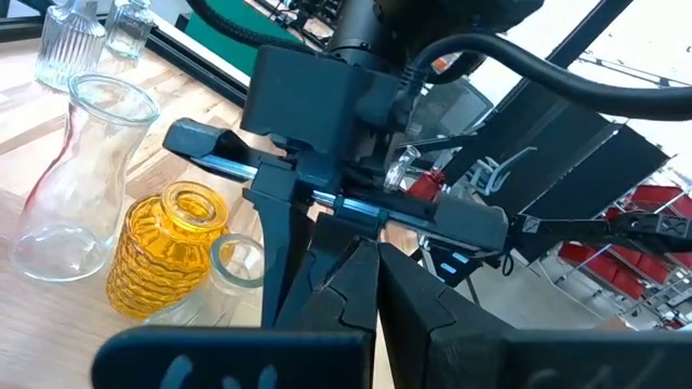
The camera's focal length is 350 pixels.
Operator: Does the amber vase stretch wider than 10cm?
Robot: No
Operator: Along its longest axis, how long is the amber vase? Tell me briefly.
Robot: That's around 11.1cm.
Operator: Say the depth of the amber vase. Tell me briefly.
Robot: Approximately 22.5cm.
